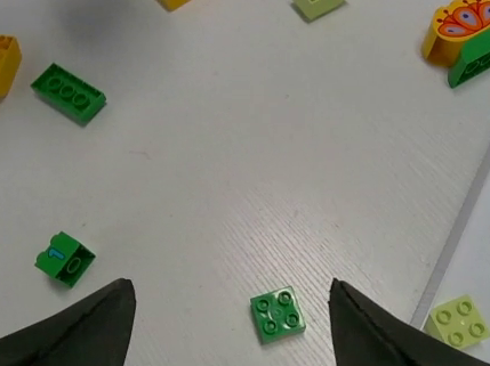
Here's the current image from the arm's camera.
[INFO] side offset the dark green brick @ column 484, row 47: Right 19.8 cm
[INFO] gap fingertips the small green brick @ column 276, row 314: 16.8 cm
